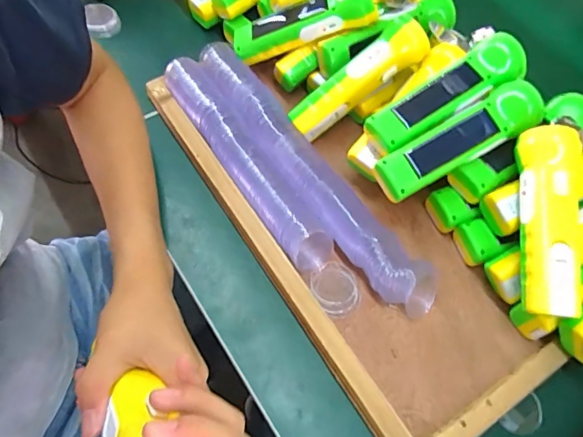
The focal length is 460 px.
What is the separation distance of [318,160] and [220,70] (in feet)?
0.544

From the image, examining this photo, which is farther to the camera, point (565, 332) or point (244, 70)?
point (244, 70)

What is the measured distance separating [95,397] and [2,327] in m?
0.210

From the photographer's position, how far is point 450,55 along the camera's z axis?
0.484 m

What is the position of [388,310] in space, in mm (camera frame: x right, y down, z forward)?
(93, 88, 438)

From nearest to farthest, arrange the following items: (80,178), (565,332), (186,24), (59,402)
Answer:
(565,332) < (59,402) < (186,24) < (80,178)

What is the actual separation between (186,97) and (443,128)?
0.281 metres

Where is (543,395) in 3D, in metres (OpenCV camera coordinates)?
(0.235, 0.165, 0.432)

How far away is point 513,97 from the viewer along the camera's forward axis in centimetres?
43.9

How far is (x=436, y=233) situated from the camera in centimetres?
48.5

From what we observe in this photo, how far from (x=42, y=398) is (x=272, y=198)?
0.975 ft

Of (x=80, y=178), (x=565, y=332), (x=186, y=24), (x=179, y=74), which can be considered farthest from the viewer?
(x=80, y=178)

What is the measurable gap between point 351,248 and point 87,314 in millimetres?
316

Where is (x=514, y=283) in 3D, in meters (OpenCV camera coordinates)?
(0.204, 0.059, 0.423)

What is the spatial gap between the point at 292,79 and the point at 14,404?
0.436 m

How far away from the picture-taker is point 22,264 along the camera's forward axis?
18.62 inches

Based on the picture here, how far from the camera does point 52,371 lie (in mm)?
444

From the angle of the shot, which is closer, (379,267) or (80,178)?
(379,267)

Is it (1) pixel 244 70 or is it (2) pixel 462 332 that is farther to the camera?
(1) pixel 244 70

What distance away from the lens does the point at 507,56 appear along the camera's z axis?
0.449m

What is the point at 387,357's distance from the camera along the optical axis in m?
0.417

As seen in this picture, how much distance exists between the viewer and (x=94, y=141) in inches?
16.49

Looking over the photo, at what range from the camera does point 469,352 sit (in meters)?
0.426
